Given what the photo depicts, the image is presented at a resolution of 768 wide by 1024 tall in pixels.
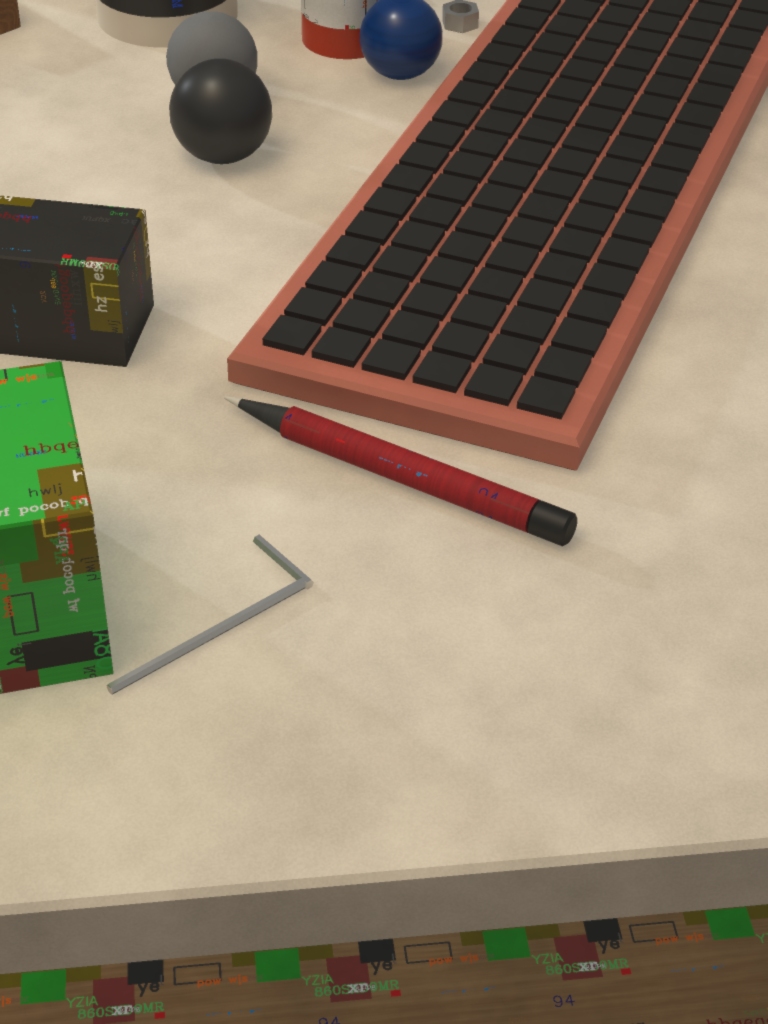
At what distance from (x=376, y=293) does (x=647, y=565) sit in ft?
0.507

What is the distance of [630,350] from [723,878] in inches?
8.54

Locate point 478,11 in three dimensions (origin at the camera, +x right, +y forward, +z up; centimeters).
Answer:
(4.5, 85.3, 23.6)

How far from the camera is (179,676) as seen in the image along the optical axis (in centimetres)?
54.1

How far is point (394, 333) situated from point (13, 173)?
0.684ft

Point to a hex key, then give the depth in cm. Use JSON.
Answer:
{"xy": [225, 624], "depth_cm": 55.3}

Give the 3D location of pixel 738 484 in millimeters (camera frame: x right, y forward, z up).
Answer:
(119, 610, 9)

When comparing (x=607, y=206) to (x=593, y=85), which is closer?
(x=607, y=206)

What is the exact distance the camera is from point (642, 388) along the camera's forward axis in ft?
2.131

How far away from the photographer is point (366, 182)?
2.383 feet

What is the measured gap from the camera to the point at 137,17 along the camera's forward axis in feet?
2.731

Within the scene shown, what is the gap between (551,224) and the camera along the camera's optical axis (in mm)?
699

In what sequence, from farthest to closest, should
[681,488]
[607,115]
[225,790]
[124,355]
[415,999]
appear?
[415,999] > [607,115] > [124,355] > [681,488] > [225,790]

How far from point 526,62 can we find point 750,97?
3.88 inches

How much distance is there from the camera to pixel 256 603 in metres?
0.560

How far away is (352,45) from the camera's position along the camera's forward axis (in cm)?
83.0

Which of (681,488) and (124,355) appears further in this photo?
(124,355)

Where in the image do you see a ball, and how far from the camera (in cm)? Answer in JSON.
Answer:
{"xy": [220, 111], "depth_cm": 73.2}

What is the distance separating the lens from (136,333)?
2.175ft
